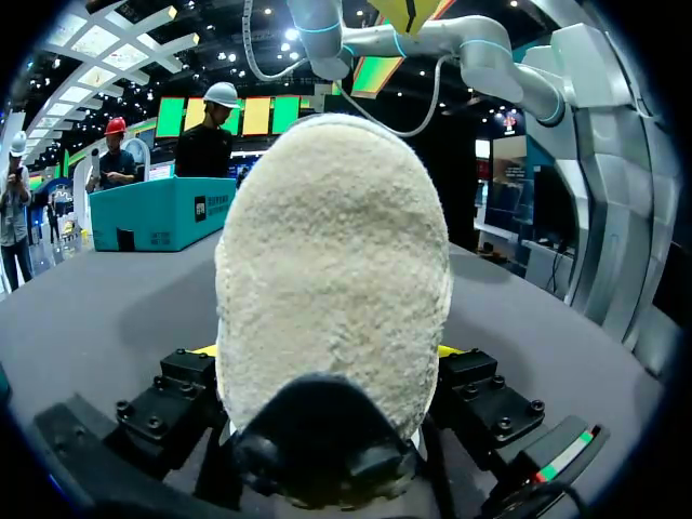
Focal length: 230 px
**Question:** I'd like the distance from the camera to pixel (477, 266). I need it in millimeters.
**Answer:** 360 mm

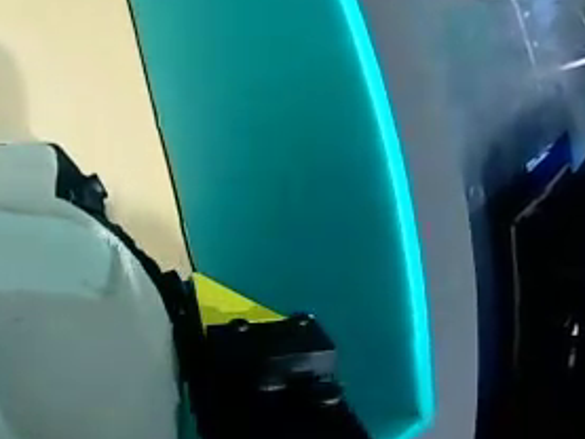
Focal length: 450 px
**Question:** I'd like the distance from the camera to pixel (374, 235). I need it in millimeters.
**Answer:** 125 mm

